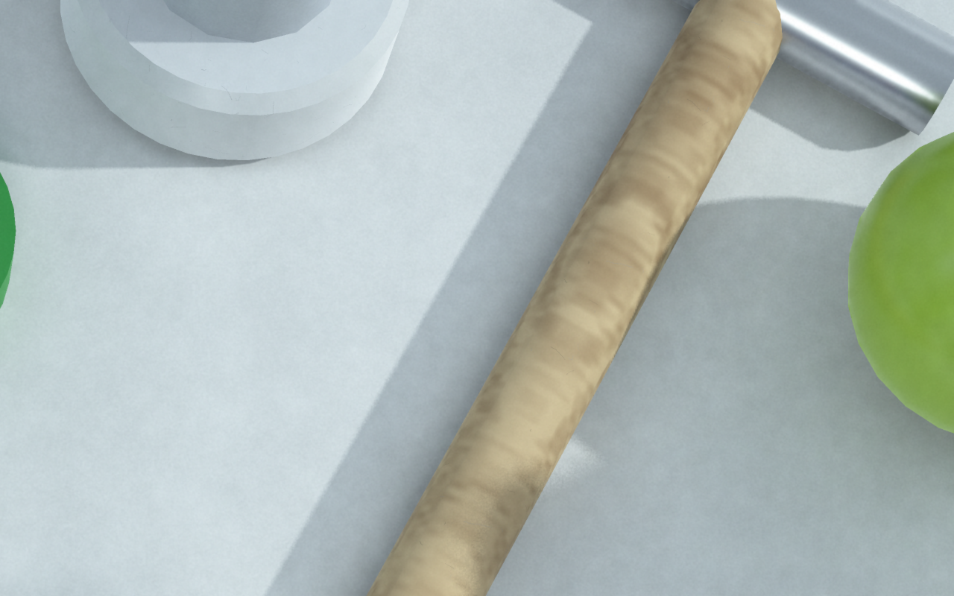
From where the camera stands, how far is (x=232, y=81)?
850 millimetres

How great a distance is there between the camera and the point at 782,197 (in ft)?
2.969

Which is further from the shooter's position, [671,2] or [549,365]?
[671,2]

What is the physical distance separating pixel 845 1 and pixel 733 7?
0.030m

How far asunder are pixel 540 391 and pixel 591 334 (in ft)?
0.068

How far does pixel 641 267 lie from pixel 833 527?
0.268 ft

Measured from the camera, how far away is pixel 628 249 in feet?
2.831

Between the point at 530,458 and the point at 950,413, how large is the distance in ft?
0.339

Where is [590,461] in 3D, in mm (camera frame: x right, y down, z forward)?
(28, 41, 868)

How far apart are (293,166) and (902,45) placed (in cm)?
16.0

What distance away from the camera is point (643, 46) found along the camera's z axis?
35.98 inches

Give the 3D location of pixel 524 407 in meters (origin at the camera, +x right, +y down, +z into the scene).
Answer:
(0.011, 0.026, 0.842)

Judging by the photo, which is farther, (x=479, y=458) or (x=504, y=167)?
(x=504, y=167)

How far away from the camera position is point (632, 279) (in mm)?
862

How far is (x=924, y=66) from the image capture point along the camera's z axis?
35.32 inches

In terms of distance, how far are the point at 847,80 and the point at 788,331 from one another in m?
0.068

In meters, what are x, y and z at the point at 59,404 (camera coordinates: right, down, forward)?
(-0.102, 0.026, 0.848)

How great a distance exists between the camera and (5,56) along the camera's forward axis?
2.886 ft

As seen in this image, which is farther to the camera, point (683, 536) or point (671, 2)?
point (671, 2)

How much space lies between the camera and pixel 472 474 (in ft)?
2.736

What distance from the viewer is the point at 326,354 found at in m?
0.865
